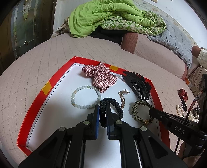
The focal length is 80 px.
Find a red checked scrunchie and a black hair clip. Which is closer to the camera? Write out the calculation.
Red checked scrunchie: pixel (102, 76), depth ≈ 16.8 cm
Black hair clip: pixel (138, 84), depth ≈ 19.6 cm
Depths: 16.8 < 19.6
Answer: red checked scrunchie
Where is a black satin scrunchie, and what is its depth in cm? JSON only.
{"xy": [115, 104], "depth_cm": 13.7}
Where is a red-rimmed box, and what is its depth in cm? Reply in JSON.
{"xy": [47, 88], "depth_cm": 12.7}
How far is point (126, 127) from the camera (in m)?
0.068
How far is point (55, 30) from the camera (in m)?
0.462
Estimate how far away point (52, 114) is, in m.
0.114
